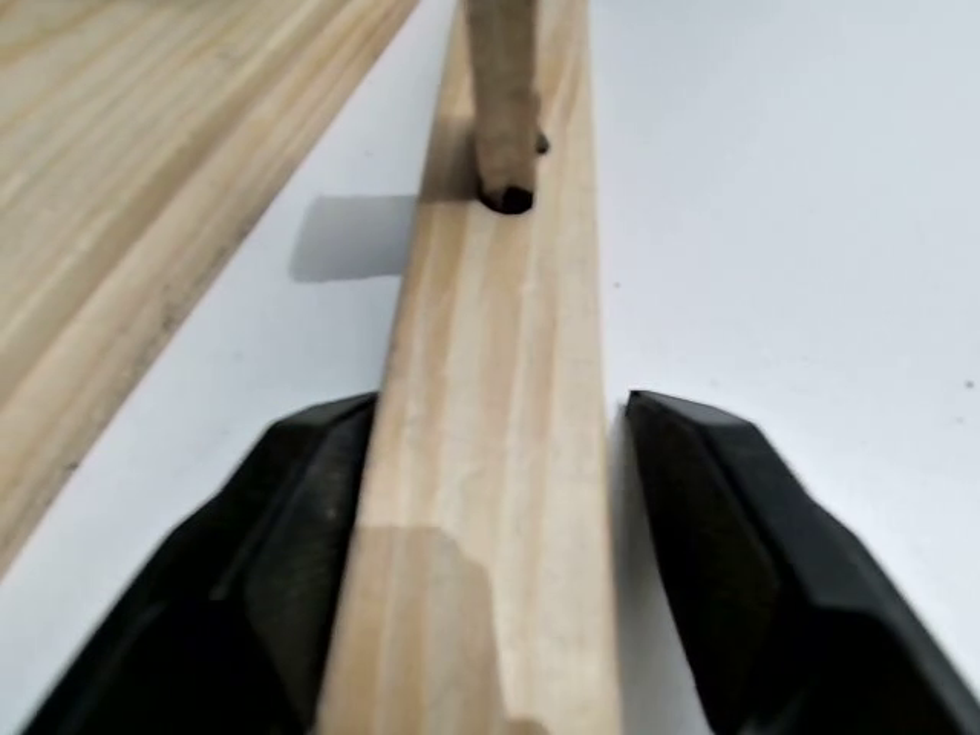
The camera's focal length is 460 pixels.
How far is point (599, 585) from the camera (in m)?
0.063
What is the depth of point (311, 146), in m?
0.146
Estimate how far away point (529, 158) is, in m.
0.087
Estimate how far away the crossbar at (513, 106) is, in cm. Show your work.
Physical size ≈ 1.1 cm
Endpoints: (473, 109), (539, 105)
Size in pixels = √((539 - 473)² + (109 - 105)²) = 66 px
Depth = focal length · physical size / size in pixels = 460 · 1.1 / 66 = 7.7 cm
